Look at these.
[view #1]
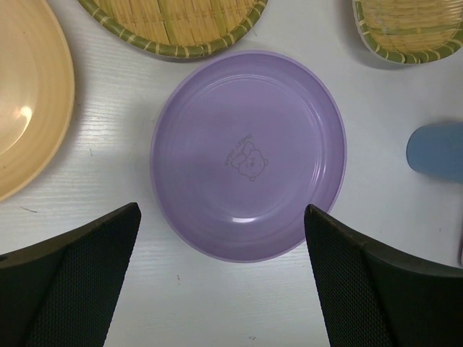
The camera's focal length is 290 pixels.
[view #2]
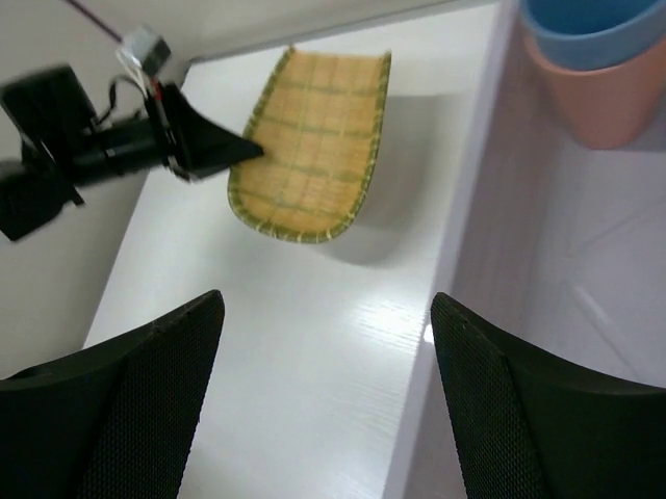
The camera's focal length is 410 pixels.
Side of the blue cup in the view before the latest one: right.
